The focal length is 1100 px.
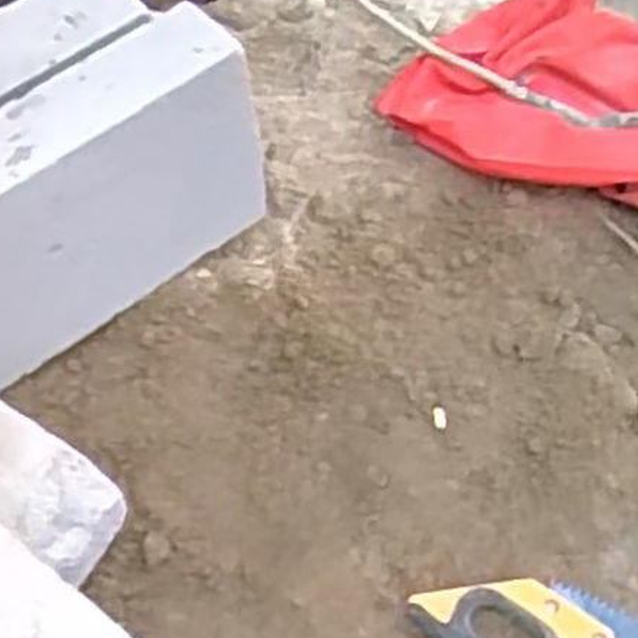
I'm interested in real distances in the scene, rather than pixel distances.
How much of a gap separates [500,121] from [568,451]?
1.079 ft

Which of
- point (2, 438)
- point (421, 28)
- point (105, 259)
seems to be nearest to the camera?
point (2, 438)

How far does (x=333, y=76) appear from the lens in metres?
1.089

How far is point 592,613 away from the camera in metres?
0.813

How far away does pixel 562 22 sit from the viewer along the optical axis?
1064 millimetres

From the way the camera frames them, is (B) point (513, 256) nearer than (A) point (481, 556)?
No

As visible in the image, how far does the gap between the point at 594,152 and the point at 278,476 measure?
1.373 ft

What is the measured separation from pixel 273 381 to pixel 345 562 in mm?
186

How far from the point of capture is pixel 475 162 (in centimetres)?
103.5

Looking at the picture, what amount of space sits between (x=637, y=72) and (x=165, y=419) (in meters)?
0.573

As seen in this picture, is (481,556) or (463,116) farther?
(463,116)

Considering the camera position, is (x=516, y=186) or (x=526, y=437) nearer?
(x=526, y=437)

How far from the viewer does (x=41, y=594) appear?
1.720 ft

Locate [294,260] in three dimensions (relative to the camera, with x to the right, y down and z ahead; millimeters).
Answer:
(-22, -53, 1007)

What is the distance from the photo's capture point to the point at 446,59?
105.1cm

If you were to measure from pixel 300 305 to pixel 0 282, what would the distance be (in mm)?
258

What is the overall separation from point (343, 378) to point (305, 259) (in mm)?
126

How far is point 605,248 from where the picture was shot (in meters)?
0.992

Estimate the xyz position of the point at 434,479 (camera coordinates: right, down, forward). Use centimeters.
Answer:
(9.4, 13.0, 88.5)

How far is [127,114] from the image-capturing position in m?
0.822

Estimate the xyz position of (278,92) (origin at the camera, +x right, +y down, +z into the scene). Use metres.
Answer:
(-0.040, -0.223, 1.095)

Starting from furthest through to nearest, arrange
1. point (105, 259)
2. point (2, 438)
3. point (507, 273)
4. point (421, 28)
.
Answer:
point (421, 28), point (507, 273), point (105, 259), point (2, 438)

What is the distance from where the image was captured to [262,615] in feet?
2.692
